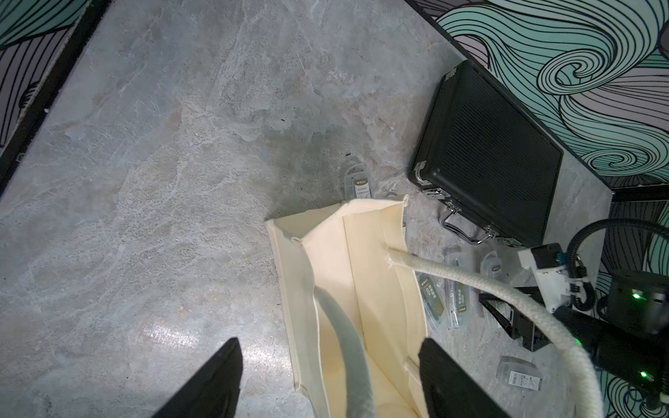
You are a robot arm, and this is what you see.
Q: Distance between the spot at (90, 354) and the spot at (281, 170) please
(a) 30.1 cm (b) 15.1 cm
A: a
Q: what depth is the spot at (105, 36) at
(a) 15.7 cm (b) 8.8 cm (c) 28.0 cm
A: c
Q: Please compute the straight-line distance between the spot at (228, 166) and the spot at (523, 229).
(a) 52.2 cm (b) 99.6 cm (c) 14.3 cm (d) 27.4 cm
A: a
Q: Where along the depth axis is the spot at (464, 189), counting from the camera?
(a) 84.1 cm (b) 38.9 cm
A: b
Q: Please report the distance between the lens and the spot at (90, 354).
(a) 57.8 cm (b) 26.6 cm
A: b
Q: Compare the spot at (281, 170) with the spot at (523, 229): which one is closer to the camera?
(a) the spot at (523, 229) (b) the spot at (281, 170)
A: b
